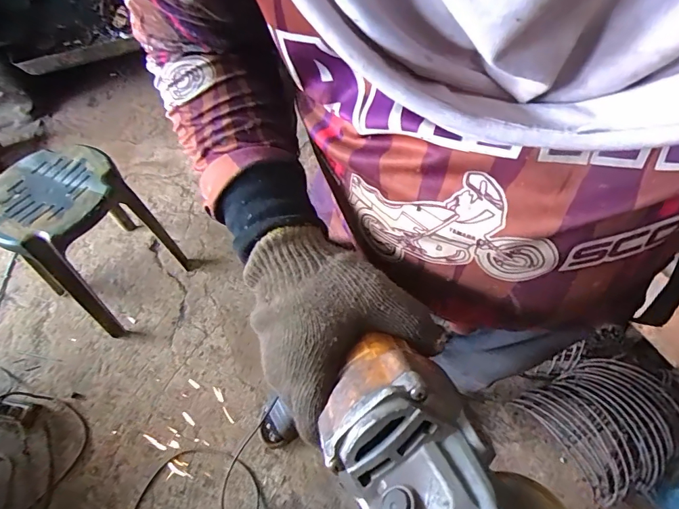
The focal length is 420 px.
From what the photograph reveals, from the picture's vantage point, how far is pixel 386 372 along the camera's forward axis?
21.6 centimetres

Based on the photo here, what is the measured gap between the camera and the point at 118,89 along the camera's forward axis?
73.00 inches

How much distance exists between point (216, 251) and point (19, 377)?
2.196 feet

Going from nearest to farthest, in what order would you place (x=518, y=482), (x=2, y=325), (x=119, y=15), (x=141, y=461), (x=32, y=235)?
1. (x=518, y=482)
2. (x=32, y=235)
3. (x=141, y=461)
4. (x=2, y=325)
5. (x=119, y=15)

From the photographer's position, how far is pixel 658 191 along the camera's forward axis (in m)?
0.204

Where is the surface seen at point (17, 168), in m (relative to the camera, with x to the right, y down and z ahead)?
(-0.825, -0.219, 1.024)

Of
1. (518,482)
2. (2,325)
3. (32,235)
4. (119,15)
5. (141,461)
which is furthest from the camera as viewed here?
(119,15)

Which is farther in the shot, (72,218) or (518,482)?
(72,218)

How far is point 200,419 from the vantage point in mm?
1086

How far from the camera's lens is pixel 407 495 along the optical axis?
0.599 ft

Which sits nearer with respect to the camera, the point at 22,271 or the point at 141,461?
the point at 141,461

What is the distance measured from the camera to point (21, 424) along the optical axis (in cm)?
105.6

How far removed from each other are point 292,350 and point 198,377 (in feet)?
3.328

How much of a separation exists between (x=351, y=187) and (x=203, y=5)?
14.6cm

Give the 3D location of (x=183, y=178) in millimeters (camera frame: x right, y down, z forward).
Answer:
(-601, -293, 1588)

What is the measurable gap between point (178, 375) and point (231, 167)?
1.028 metres

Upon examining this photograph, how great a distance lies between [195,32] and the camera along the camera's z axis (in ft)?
0.927

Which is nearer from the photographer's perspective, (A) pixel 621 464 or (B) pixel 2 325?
(A) pixel 621 464

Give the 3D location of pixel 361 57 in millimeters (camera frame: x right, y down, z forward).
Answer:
(8, -78, 169)

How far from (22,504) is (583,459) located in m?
1.325

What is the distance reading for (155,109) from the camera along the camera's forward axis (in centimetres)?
182.0

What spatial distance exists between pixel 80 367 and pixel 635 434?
1393mm

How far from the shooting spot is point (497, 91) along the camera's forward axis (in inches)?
7.36
